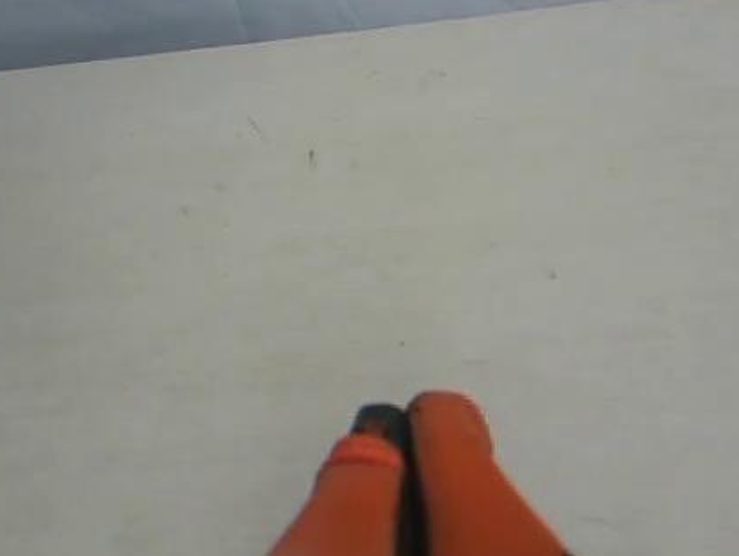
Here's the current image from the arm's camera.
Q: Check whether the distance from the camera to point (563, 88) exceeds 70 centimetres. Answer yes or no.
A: No.
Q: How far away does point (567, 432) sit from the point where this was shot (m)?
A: 0.336 metres.
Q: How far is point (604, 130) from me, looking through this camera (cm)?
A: 49.3 centimetres.
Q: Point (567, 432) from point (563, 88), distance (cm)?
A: 27.1 centimetres.
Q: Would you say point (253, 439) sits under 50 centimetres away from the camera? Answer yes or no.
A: Yes.
